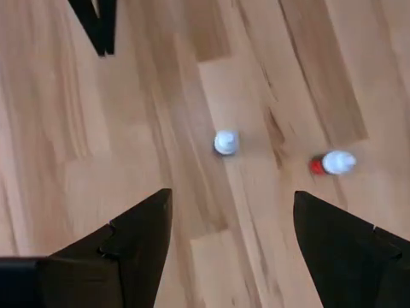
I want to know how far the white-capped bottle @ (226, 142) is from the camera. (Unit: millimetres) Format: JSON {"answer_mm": 196}
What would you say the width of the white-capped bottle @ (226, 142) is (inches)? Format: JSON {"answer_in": 0.7}
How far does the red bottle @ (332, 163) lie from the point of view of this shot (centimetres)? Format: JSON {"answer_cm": 20.6}
